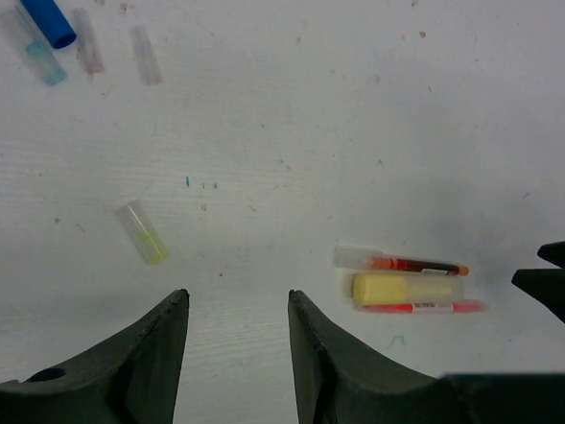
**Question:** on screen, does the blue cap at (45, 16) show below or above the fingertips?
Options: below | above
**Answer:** above

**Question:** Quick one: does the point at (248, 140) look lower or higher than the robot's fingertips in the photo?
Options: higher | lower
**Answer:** higher

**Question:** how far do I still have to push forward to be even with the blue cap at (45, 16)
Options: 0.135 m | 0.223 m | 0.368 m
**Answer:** 0.135 m

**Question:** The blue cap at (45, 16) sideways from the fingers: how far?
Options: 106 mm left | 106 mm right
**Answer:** 106 mm left

